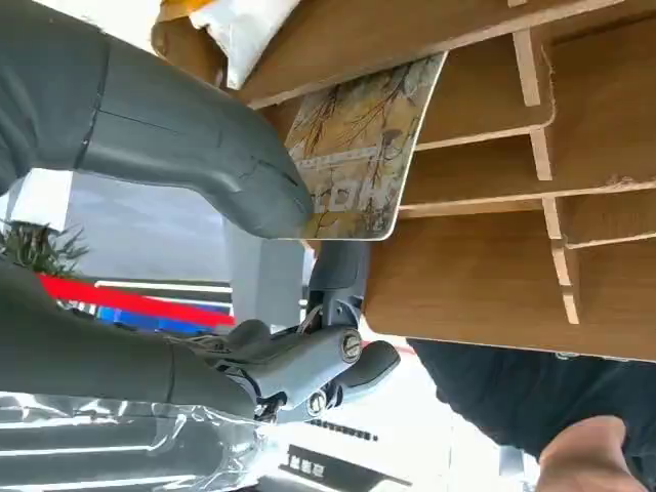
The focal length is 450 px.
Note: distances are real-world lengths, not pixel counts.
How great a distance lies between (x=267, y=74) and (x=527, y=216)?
0.466 ft

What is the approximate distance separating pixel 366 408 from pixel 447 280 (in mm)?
5827

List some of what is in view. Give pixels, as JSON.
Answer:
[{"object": "card", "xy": [361, 154]}]

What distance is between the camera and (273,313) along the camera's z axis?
128.2 centimetres

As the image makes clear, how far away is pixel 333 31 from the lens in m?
0.141

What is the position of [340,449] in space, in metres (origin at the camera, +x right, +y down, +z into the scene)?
(0.159, 2.648, 5.748)

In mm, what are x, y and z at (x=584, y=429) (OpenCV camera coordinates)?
(407, 292, 719)

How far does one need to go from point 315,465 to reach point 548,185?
6.491 metres

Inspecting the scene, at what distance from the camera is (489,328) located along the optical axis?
0.209 m

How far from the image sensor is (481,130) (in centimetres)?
13.3

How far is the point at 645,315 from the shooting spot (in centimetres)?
18.2

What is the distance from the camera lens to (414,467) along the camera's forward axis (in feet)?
17.281

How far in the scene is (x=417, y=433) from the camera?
211.38 inches

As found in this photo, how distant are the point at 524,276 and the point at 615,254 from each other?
37 millimetres

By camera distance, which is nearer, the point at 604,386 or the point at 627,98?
the point at 627,98

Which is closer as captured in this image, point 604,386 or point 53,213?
point 604,386

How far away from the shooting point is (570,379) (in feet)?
2.392

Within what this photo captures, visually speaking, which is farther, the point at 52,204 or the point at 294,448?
the point at 294,448
